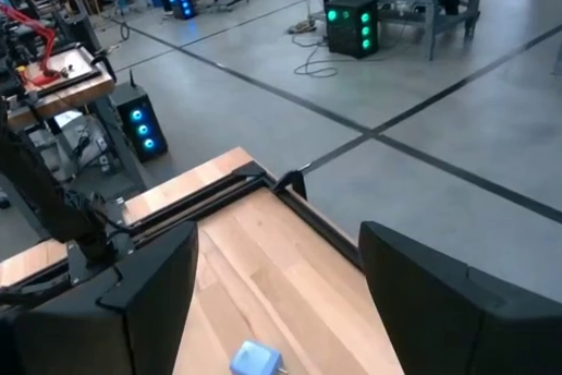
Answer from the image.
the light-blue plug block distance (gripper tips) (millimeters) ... 412
